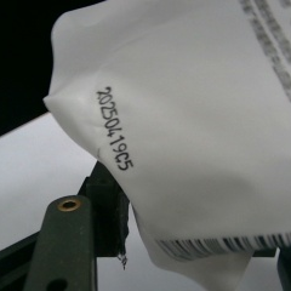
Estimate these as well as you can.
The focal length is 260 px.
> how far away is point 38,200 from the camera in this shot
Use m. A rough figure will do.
approx. 0.24 m
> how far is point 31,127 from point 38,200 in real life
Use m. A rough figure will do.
approx. 0.17 m
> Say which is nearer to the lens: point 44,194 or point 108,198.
point 108,198
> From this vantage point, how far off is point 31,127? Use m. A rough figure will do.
approx. 0.38 m
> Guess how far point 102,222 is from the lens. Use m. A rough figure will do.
approx. 0.08 m
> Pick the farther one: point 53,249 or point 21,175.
point 21,175
